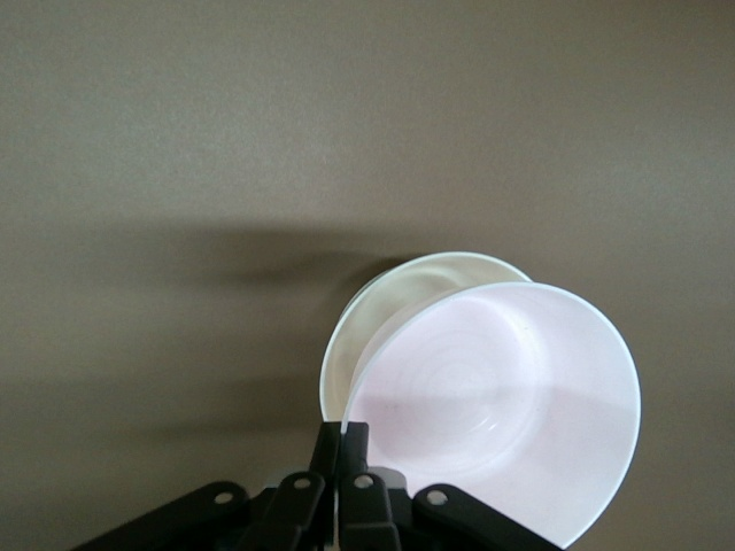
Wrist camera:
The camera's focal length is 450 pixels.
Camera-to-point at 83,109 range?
roughly 18.4 centimeters
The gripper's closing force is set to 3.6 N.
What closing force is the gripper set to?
The gripper's closing force is set to 3.6 N.
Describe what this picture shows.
A black gripper is at the rim of a pale, pinkish-white bowl that overlaps a cream-coloured one, against a plain brownish-grey surface.
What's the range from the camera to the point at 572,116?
roughly 23.5 centimeters
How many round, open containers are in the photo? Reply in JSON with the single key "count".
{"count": 2}
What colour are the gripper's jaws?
The gripper's jaws are black.
